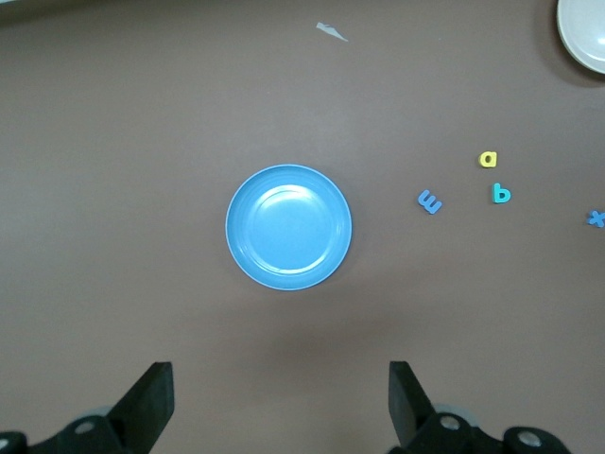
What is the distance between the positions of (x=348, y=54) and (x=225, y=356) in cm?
53.2

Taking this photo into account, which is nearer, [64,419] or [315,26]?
[315,26]

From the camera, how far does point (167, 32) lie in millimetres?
580

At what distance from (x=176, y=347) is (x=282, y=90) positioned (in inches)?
18.11

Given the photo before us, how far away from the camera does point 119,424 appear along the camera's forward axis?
112 millimetres

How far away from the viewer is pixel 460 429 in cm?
10.1

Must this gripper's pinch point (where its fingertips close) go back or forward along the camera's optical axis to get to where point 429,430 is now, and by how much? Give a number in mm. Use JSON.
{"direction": "back", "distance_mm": 62}

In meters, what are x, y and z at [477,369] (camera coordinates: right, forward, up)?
(0.288, 0.608, -0.231)

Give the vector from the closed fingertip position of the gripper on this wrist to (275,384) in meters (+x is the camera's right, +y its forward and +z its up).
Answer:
(-0.040, 0.454, -0.197)

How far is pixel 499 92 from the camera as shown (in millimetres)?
575

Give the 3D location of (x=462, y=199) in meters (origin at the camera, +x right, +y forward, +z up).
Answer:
(0.253, 0.589, 0.052)

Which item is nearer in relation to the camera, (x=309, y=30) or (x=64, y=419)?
(x=309, y=30)

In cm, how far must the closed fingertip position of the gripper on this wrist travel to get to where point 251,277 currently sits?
42.6

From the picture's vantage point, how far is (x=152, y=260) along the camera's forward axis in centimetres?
60.7

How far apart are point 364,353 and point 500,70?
504mm

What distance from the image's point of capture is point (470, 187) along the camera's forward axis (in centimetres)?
58.7

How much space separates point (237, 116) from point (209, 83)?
0.069 meters

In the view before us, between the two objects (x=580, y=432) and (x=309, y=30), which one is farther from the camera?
(x=580, y=432)

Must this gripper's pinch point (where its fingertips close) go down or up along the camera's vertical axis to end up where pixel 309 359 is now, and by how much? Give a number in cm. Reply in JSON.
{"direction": "down", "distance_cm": 15.4}

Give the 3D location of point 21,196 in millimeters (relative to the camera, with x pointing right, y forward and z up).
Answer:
(-473, 605, 58)

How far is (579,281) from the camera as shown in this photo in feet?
1.949

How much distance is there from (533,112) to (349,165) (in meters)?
0.303

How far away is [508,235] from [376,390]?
1.096 ft

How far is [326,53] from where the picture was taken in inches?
22.71

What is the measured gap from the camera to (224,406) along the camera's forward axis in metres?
0.623
